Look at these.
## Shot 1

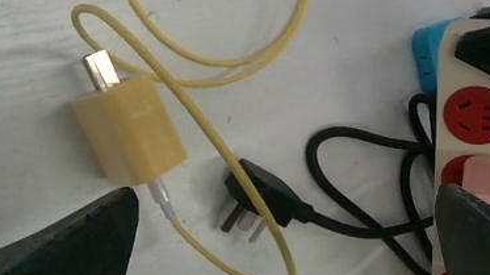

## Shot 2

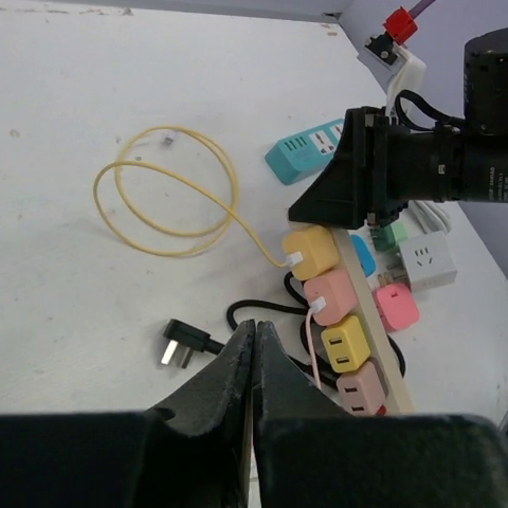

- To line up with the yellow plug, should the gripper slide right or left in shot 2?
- right
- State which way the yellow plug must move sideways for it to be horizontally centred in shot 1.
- right
